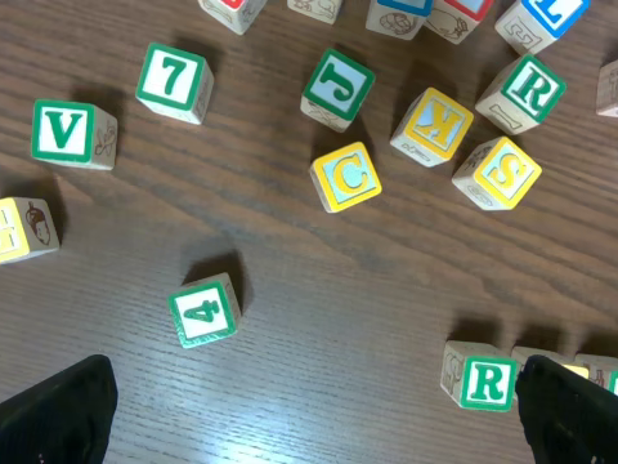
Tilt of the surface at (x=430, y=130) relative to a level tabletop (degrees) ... 1
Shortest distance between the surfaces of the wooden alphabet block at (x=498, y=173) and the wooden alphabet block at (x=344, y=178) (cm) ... 4.8
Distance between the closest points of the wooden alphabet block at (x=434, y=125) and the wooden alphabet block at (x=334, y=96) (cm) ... 2.3
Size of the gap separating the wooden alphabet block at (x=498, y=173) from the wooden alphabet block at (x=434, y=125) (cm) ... 1.2
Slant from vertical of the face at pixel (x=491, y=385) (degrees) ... 89
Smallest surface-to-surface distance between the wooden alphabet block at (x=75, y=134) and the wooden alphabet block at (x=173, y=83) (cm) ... 1.9
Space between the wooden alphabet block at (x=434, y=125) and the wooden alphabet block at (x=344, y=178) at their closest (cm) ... 1.9
